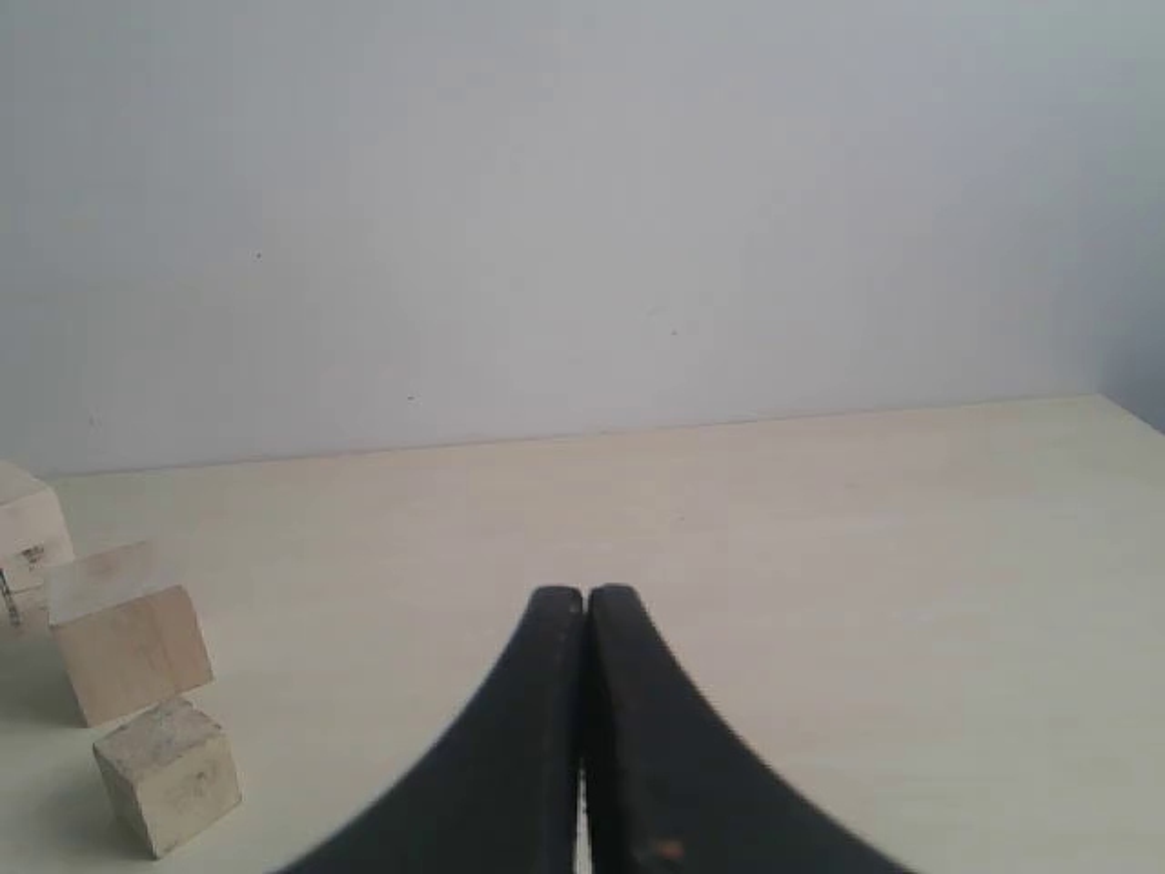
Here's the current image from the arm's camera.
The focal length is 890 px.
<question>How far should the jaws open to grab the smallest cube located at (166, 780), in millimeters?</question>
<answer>Something like 53 mm.</answer>
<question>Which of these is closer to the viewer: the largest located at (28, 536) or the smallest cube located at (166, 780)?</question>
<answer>It looks like the smallest cube is nearer.</answer>
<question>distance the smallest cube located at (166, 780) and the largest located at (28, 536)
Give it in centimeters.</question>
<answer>Straight line: 26.0 cm.</answer>
